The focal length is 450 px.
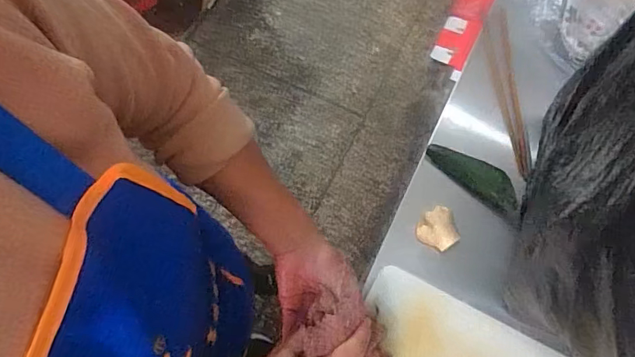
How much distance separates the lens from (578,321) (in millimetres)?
264

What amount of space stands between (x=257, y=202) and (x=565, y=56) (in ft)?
1.378

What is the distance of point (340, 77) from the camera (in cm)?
150.7

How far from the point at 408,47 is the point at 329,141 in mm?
416

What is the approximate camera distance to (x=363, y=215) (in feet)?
4.471

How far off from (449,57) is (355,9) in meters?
0.376

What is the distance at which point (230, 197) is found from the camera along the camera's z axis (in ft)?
1.520

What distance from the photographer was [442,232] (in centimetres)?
50.8

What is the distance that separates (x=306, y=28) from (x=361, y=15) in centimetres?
20.0

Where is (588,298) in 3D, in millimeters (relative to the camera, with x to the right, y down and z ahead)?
(158, 70, 252)

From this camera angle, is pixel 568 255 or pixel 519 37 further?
pixel 519 37

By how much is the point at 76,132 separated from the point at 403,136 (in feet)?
4.075

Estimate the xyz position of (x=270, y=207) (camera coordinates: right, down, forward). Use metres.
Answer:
(-0.048, 0.030, 0.471)

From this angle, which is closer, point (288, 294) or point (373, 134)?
point (288, 294)

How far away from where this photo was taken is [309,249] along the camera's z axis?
1.591 ft

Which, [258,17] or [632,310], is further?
[258,17]

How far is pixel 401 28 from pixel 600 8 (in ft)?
3.318

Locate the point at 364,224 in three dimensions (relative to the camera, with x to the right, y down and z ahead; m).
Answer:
(0.143, 0.140, 1.357)

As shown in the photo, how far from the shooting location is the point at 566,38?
0.540 m

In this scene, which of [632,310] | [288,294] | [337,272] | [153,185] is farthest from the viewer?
[288,294]

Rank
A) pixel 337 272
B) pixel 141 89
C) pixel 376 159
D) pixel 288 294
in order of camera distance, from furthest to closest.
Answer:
pixel 376 159, pixel 288 294, pixel 337 272, pixel 141 89

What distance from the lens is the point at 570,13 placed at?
1.841 feet

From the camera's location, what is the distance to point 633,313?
0.206 metres
